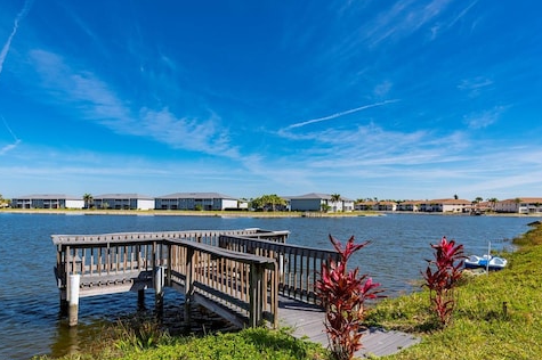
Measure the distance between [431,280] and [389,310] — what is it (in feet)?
4.92

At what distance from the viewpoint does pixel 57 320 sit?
35.3 feet

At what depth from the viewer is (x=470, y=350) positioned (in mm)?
6013

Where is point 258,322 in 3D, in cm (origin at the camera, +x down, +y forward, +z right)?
(291, 684, -27)

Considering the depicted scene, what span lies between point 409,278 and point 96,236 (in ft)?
52.8

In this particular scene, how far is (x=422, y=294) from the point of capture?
10759 mm

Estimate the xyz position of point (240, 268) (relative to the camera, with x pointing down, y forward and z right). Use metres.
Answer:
(2.04, 7.80, -0.72)

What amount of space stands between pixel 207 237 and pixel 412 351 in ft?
28.5

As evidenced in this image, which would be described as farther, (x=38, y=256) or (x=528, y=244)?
(x=528, y=244)

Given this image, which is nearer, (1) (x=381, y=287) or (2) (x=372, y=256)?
(1) (x=381, y=287)

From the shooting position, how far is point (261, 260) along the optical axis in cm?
654

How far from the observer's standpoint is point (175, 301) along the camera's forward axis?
13.2 meters

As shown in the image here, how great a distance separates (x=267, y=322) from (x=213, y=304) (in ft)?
7.31

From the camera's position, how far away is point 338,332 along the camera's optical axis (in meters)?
5.46

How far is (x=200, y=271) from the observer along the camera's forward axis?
32.1 feet

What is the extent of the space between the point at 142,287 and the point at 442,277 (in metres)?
9.16

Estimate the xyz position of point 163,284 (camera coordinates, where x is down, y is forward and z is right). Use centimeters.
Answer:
(355, 1130, -363)

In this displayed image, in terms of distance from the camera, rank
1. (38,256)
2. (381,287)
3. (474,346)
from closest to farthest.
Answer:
(474,346), (381,287), (38,256)

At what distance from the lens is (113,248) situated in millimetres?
11479

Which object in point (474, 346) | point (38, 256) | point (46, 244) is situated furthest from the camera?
point (46, 244)

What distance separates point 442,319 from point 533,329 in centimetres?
161

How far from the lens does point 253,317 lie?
687 centimetres

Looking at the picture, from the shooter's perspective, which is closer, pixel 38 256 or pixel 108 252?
pixel 108 252
